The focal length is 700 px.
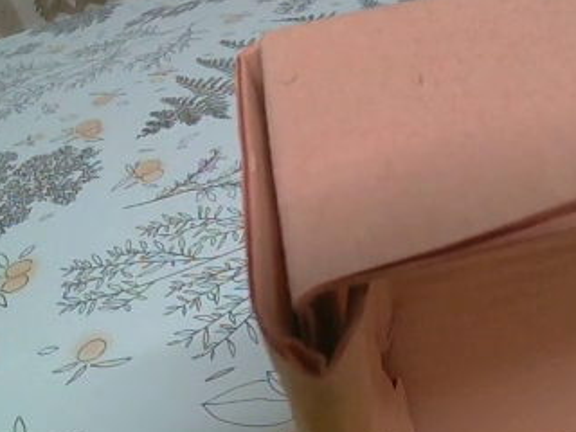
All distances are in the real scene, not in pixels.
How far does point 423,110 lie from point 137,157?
0.767ft

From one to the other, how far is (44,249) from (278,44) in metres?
0.193

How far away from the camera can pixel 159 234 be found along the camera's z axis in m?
0.238

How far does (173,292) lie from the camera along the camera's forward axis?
21.2 centimetres

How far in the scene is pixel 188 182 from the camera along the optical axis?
26.0 centimetres

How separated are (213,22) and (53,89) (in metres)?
0.091

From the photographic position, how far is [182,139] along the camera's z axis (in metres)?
0.289

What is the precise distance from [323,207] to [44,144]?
282mm

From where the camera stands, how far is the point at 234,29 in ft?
1.220

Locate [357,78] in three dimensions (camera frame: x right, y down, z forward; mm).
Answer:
(7, -14, 69)

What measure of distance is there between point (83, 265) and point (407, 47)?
0.611 ft

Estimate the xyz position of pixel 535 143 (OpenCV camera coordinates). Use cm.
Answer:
(2.1, -0.6, 5.8)

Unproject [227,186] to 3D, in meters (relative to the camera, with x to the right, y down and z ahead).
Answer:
(-0.021, -0.010, 0.251)

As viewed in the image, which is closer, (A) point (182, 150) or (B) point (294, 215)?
(B) point (294, 215)

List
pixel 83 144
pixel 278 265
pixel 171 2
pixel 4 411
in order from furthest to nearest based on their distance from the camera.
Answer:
pixel 171 2, pixel 83 144, pixel 4 411, pixel 278 265

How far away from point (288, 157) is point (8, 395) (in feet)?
0.531

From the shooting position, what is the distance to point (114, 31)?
0.415 meters

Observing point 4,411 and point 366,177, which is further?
point 4,411

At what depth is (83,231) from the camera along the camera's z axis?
0.827 feet

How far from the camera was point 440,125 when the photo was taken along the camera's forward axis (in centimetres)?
6.2

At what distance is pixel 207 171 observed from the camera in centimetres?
26.3

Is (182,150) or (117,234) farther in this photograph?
(182,150)

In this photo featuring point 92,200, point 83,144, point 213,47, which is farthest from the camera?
point 213,47
